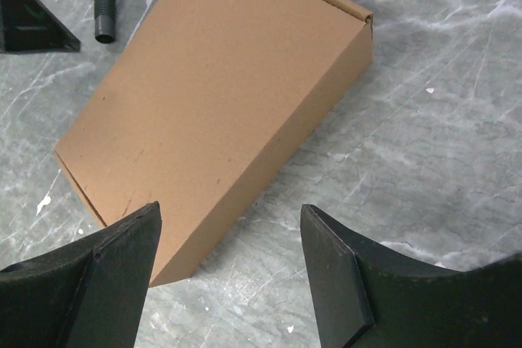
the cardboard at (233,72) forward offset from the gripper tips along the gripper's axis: 0.14 m
